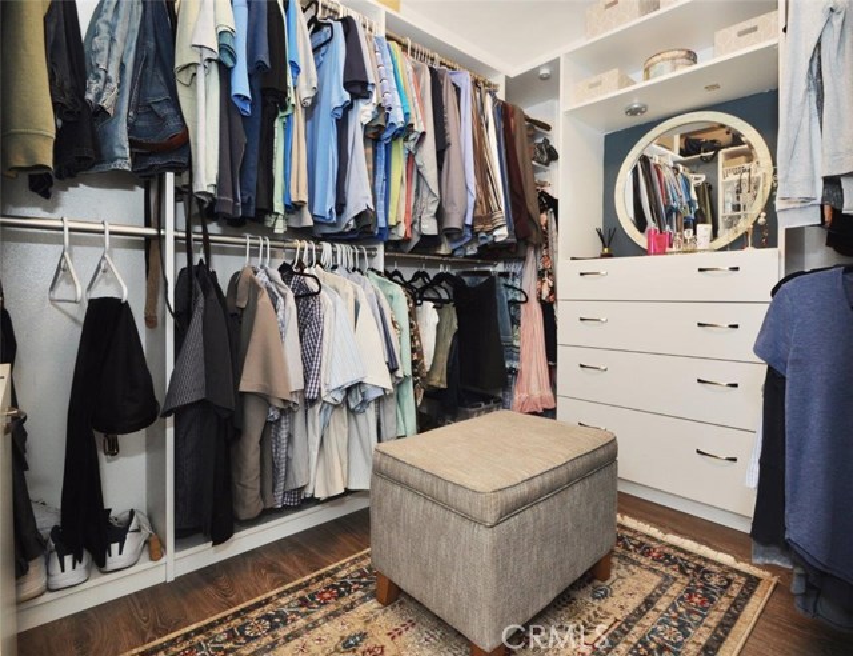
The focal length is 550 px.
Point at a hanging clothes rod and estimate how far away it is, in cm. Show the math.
Pixel: (447, 259)
Edge pixels: (385, 256), (520, 260)
Size in pixels = sqrt((520 - 385)^2 + (260 - 256)^2) = 135 px
Actual size: about 64.9 cm
Depth = focal length * actual size / size in pixels = 550 * 64.9 / 135 = 264.4 cm
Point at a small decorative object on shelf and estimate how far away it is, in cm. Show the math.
Pixel: (668, 63)
Edge pixels: (643, 71), (695, 54)
Size in pixels = sqrt((695 - 643)^2 + (71 - 54)^2) = 55 px
Actual size: about 22.6 cm
Depth = focal length * actual size / size in pixels = 550 * 22.6 / 55 = 226.0 cm
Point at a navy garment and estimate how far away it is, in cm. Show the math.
Pixel: (104, 412)
Edge pixels: (77, 559), (120, 300)
Size in pixels = sqrt((120 - 77)^2 + (559 - 300)^2) = 263 px
Actual size: about 74.2 cm
Depth = focal length * actual size / size in pixels = 550 * 74.2 / 263 = 155.2 cm
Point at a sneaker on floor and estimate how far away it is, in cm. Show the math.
Pixel: (65, 563)
Edge pixels: (52, 528), (73, 584)
Size in pixels = sqrt((73 - 52)^2 + (584 - 528)^2) = 60 px
Actual size: about 16.6 cm
Depth = focal length * actual size / size in pixels = 550 * 16.6 / 60 = 152.2 cm
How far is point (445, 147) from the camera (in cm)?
219.4
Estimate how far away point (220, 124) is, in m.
1.631
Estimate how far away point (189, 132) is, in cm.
158.6
